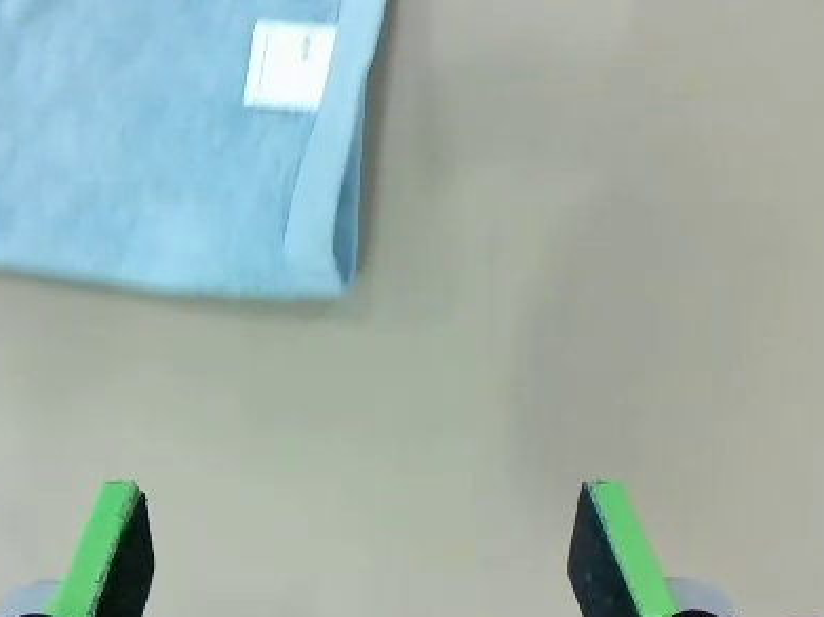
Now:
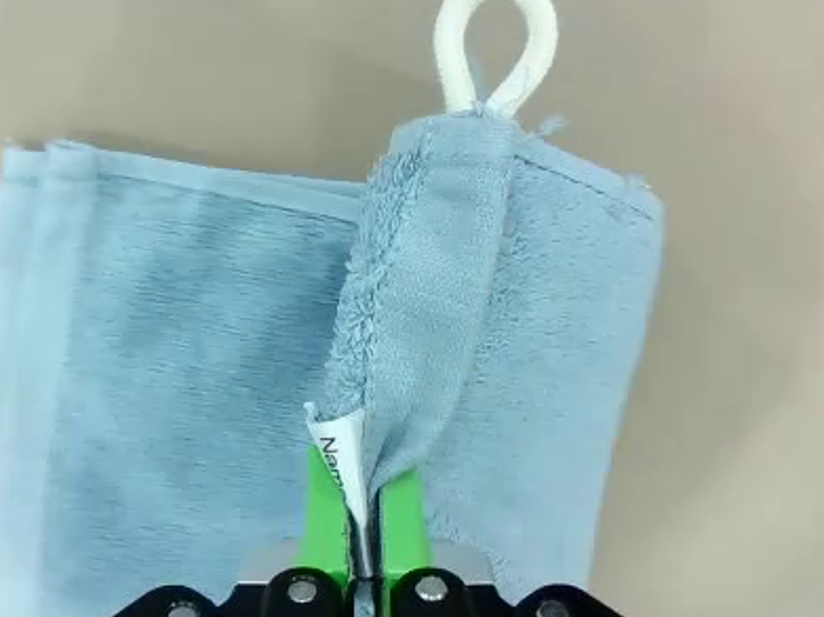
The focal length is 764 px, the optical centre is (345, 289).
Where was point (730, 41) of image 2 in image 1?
out of view
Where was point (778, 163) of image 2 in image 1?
out of view
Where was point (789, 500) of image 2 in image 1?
[547, 161]
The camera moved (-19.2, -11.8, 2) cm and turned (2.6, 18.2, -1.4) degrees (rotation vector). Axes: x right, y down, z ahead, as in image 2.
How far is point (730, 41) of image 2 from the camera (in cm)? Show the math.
Same point in image 1: out of view, so can't triangulate
Depth ~ 24.2 cm
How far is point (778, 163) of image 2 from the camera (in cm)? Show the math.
Same point in image 1: out of view, so can't triangulate
Depth ~ 24.8 cm
